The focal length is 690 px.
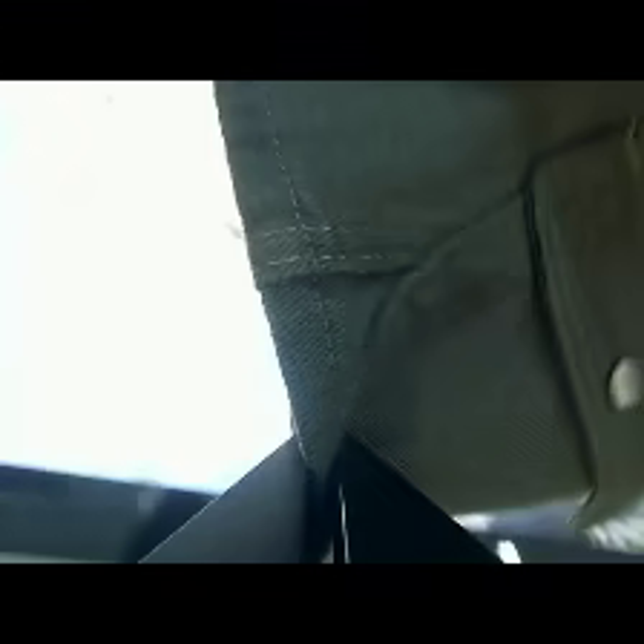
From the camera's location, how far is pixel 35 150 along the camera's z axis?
23.0 cm

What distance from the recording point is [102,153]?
230mm

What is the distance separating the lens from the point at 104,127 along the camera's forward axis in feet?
0.75

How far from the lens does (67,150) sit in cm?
23.0

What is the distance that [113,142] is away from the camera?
0.751 ft

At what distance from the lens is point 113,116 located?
8.91 inches
